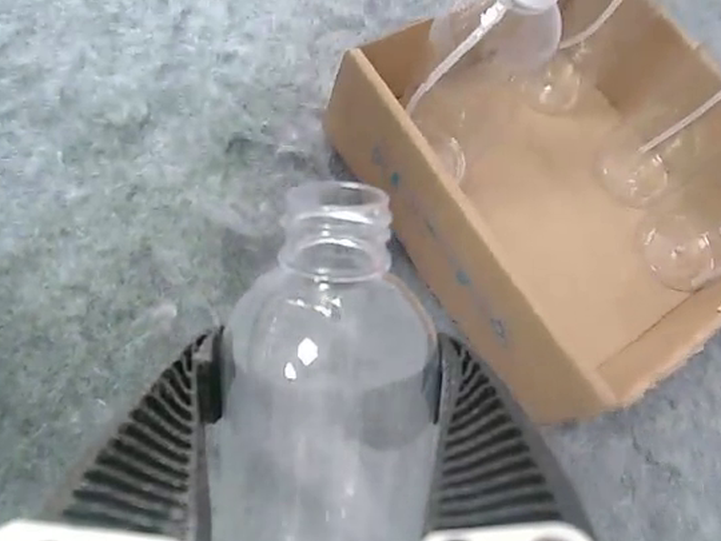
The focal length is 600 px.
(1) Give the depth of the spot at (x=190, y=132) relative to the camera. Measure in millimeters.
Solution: It's 260 millimeters away.
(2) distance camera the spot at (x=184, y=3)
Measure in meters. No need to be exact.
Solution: The camera is 0.29 meters from the spot at (x=184, y=3).
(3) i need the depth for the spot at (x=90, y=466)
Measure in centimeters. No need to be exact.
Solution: Estimated at 9 centimeters.
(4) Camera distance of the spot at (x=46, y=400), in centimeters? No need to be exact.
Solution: Close to 21 centimeters.
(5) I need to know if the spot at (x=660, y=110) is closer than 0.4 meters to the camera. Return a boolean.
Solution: true
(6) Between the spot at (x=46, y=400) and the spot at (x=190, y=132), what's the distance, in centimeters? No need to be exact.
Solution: Best guess: 12 centimeters.
